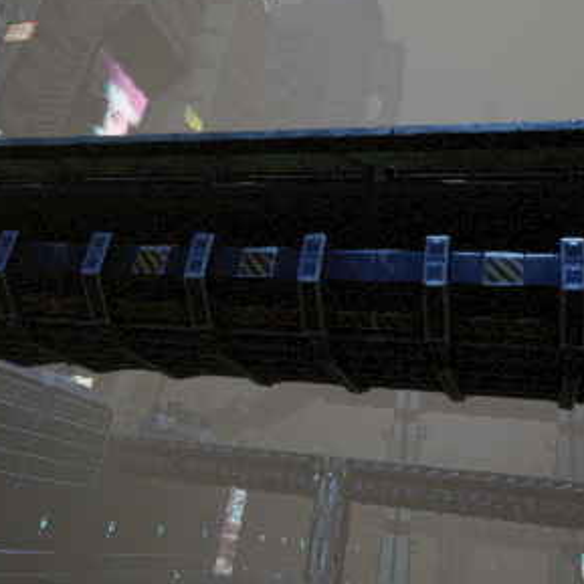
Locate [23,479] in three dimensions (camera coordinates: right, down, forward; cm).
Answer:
(-1246, 848, 3393)

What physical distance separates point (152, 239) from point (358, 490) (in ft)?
98.2

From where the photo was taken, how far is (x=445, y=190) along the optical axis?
6.54m

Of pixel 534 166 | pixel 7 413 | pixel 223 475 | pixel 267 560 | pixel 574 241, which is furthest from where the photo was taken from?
pixel 267 560

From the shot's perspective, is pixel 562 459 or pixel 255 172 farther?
pixel 562 459

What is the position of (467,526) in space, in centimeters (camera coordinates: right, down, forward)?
(2124, 2702, 7961)

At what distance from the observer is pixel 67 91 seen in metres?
50.6

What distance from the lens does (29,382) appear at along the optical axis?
34511 mm

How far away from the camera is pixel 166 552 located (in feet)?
156

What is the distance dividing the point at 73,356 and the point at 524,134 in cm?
684

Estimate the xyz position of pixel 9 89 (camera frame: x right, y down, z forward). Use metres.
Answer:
(-21.00, -15.52, 49.35)

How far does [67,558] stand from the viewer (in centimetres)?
3751

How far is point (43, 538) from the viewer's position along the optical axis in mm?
35953

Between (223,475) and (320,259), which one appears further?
(223,475)

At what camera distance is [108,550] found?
1631 inches

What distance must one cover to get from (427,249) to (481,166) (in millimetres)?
1191

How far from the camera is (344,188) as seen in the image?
6956 mm

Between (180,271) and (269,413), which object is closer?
(180,271)

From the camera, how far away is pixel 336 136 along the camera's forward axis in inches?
259

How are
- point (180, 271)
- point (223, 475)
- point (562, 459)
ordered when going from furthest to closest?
point (562, 459) → point (223, 475) → point (180, 271)

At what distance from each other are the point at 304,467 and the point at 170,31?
1594 inches

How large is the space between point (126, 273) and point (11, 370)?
1101 inches

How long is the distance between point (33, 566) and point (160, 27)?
1633 inches
